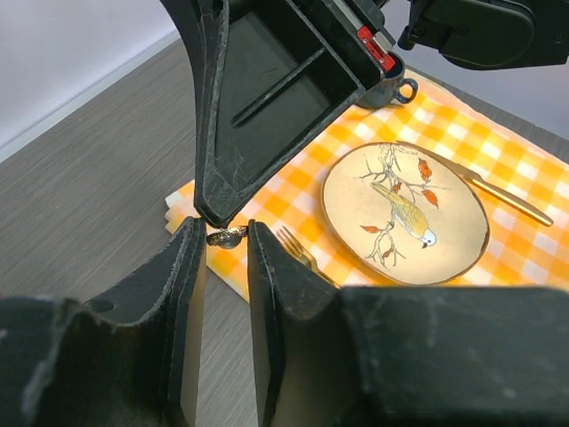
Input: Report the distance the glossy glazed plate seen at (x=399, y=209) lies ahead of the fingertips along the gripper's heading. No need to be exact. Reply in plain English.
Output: Ignoring sideways offset, the glossy glazed plate seen at (x=399, y=209) is ahead of the fingertips along the gripper's pointing direction by 0.21 metres.
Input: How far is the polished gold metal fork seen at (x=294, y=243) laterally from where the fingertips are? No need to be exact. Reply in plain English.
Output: To be in line with the polished gold metal fork seen at (x=294, y=243), the fingertips should slide 0.08 metres right.
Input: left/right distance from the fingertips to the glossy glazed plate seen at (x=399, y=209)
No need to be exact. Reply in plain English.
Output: Compared with the fingertips, the glossy glazed plate seen at (x=399, y=209) sits off to the side by 0.21 metres right.
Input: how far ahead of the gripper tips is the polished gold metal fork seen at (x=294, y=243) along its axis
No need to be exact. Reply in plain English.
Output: The axial distance from the jaws to the polished gold metal fork seen at (x=294, y=243) is 0.17 metres.
